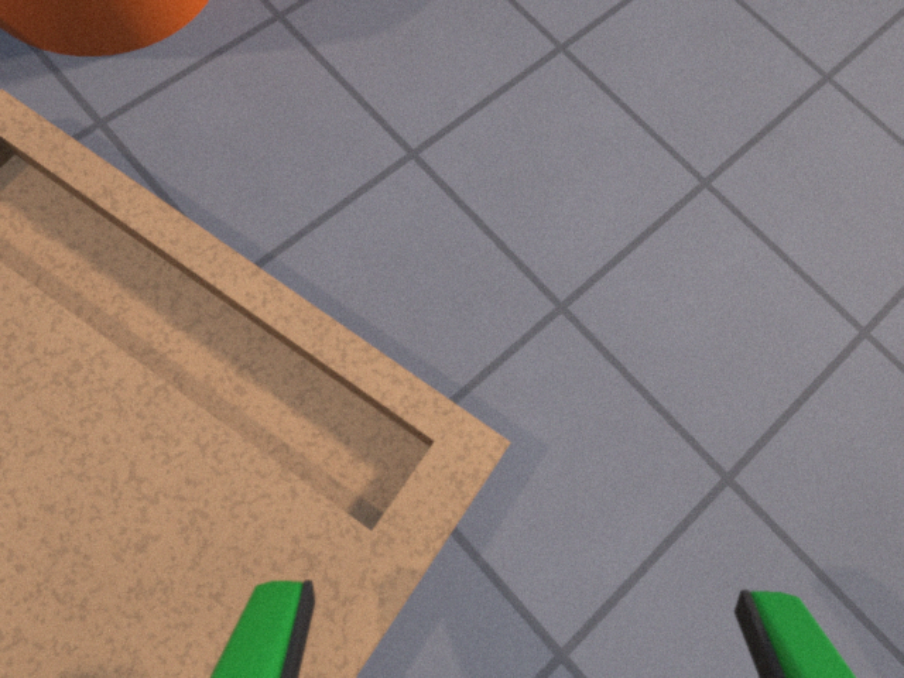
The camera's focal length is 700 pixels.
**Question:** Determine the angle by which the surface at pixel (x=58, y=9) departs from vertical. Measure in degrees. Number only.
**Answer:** 7

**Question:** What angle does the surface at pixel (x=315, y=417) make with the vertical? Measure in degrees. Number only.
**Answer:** 90

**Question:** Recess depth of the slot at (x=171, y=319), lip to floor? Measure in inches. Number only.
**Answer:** 0.3

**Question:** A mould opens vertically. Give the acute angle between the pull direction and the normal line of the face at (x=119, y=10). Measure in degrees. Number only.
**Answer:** 82

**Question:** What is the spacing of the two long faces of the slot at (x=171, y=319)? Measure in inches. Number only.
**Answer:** 0.8

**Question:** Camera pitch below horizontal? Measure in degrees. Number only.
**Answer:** 71

